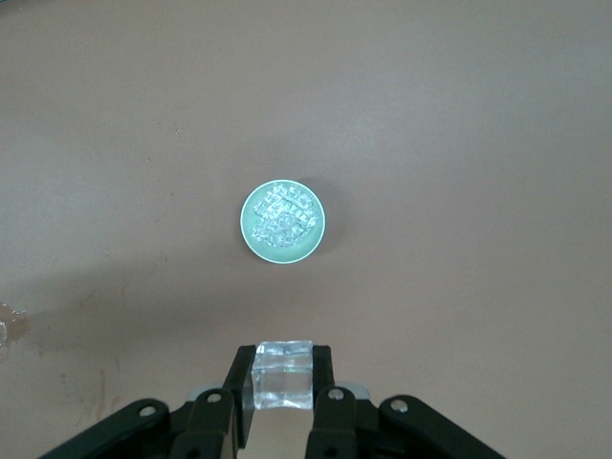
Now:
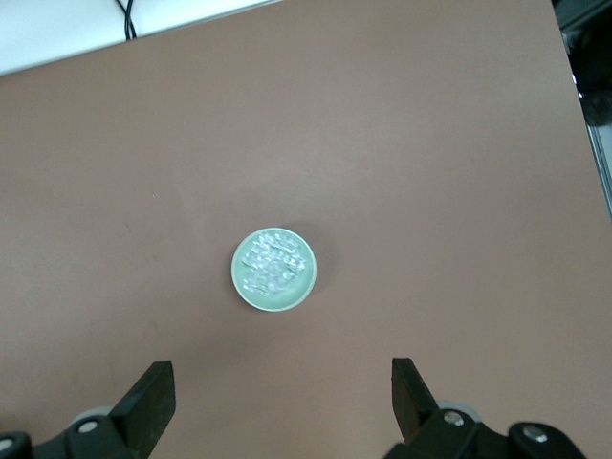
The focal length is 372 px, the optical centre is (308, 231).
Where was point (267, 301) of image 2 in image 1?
[272, 253]
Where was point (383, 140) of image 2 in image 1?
[419, 102]
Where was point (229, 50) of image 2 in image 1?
out of view
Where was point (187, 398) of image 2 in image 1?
[188, 330]
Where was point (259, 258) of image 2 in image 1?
[270, 209]
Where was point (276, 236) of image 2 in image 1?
[291, 189]
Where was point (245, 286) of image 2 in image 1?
[252, 234]
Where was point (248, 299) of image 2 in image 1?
[253, 248]
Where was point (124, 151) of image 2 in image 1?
[153, 84]
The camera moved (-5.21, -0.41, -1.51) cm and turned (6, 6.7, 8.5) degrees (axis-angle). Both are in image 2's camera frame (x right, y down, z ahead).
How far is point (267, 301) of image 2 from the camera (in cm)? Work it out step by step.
Same point in image 1: (272, 253)
Lens distortion: small
Without the rotation = (272, 253) rotated by (-6, -6.7, -8.5) degrees = (234, 302)
Disparity in x = 234 − 267 = -33 px
Pixels from centre = 234 − 308 = -74 px
Depth = (focal length × move right − pixels from centre × move ahead) ÷ disparity = (372 × (-5.21) − (-74) × (-1.51)) ÷ (-33) = (-1938.12 − 111.74) ÷ (-33) = -2049.86 ÷ (-33) = 62.1 cm
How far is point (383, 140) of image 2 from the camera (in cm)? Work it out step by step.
Same point in image 1: (419, 102)
Lens distortion: small
Without the rotation = (419, 102) rotated by (-6, -6.7, -8.5) degrees = (354, 136)
Disparity in x = 354 − 383 = -29 px
Pixels from centre = 354 − 308 = 46 px
Depth = (focal length × move right − pixels from centre × move ahead) ÷ disparity = (372 × (-5.21) − 46 × (-1.51)) ÷ (-29) = (-1938.12 − (-69.46)) ÷ (-29) = -1868.66 ÷ (-29) = 64.4 cm
